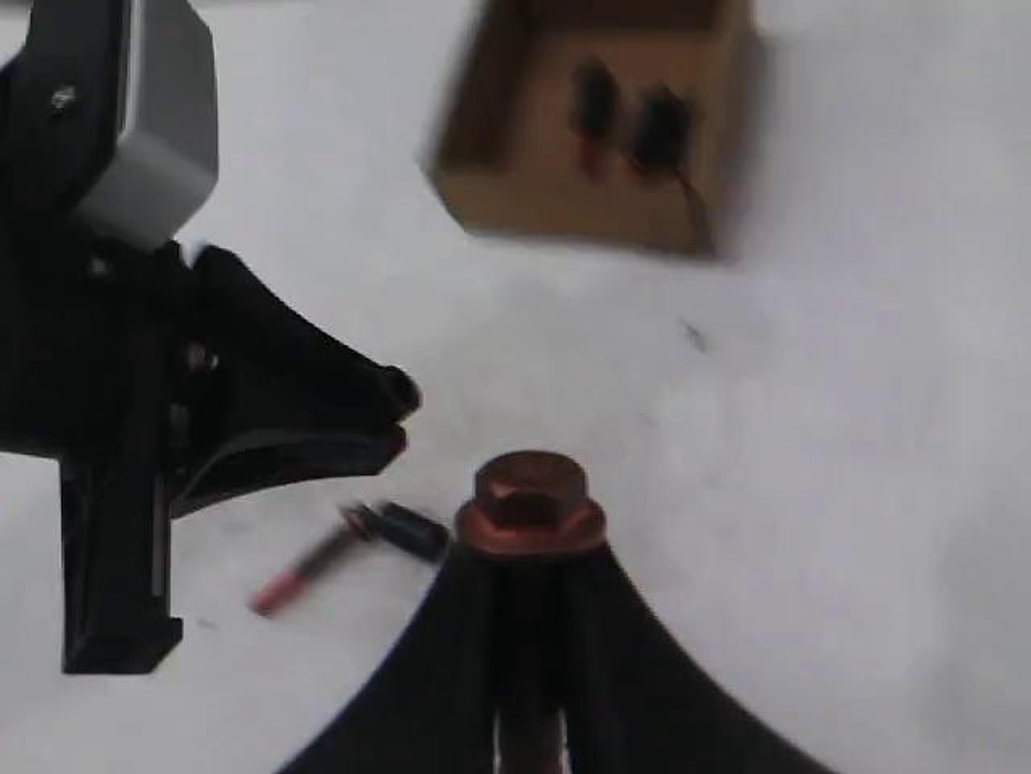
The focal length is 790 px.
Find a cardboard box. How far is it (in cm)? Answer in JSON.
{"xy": [566, 210], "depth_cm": 37.5}
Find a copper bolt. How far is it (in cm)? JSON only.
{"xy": [530, 499], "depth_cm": 9.8}
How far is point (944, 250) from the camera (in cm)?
34.0
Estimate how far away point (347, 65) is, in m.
0.469
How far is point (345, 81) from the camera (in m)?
0.465
